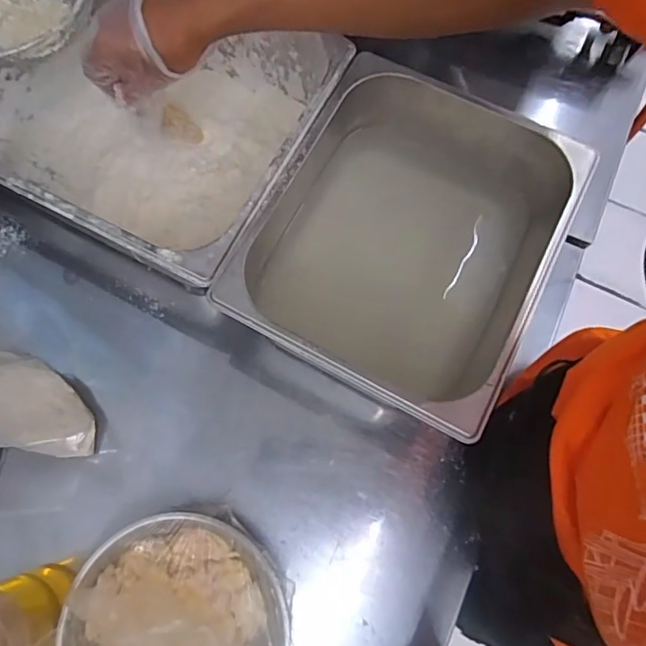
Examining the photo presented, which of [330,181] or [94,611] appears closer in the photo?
[94,611]

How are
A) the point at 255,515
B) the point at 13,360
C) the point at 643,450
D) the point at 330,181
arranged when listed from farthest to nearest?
the point at 330,181 → the point at 255,515 → the point at 13,360 → the point at 643,450

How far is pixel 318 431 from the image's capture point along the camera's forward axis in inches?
22.62

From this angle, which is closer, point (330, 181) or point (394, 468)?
point (394, 468)

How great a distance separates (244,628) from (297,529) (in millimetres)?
103

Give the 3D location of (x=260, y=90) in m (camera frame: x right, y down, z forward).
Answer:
(-0.088, -0.314, 0.678)

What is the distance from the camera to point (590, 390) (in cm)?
42.4

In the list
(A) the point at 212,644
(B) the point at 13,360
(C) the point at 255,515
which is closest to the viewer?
(A) the point at 212,644

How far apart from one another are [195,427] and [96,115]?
0.428 meters

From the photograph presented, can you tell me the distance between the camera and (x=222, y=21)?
0.395 m

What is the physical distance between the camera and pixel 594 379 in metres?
0.425

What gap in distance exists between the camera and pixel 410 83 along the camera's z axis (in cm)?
55.5

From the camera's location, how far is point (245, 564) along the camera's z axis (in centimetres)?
48.7

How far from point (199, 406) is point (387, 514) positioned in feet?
0.831

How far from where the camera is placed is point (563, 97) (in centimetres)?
77.2

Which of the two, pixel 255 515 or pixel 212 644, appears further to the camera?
pixel 255 515

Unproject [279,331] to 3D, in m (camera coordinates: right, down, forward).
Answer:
(-0.041, 0.008, 0.451)

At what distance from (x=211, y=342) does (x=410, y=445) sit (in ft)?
1.010

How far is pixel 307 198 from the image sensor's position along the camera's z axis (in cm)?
63.7

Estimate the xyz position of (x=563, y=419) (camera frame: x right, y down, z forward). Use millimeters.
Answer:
(187, 76, 431)

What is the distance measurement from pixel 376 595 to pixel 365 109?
51.8 cm

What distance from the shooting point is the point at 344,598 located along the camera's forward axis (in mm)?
527

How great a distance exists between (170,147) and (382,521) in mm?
506
